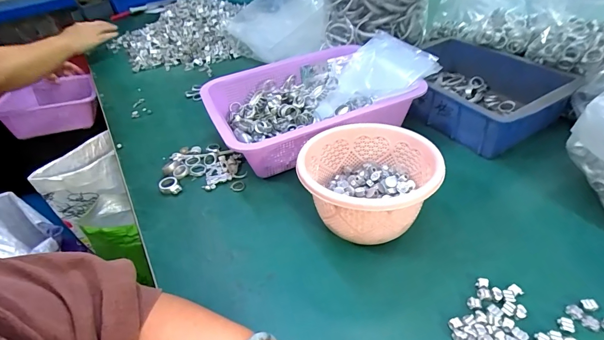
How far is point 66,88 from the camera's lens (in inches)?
40.09

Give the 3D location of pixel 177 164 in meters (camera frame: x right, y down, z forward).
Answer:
(-0.185, -0.009, 0.511)

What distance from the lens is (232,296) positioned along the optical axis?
0.358 m

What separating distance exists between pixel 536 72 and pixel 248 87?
45.4 cm

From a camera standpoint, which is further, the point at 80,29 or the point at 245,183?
the point at 80,29

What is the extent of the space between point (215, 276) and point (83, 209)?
18.96 inches

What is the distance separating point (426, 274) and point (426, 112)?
11.34 inches

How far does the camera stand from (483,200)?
0.428 metres

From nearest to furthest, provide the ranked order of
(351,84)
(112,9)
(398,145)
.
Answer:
(398,145) → (351,84) → (112,9)

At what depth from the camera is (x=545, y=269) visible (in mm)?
346

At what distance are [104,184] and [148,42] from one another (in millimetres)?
398

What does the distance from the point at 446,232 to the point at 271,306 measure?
0.700 ft

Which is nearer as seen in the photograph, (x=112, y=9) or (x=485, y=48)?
(x=485, y=48)

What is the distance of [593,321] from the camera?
0.301 metres

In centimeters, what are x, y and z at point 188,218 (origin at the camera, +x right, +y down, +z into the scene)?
(-14.6, 6.2, 43.9)

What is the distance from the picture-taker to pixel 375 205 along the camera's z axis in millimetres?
308

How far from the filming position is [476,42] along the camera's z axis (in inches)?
24.08

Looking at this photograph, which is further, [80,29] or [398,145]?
[80,29]

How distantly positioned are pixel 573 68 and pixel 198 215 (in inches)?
22.29

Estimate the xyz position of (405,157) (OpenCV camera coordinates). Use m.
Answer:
(0.125, -0.015, 0.416)

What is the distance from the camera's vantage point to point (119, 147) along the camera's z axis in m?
0.575

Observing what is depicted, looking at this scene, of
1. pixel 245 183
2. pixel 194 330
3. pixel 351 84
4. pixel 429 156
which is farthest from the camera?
pixel 351 84

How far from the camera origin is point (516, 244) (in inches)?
14.69
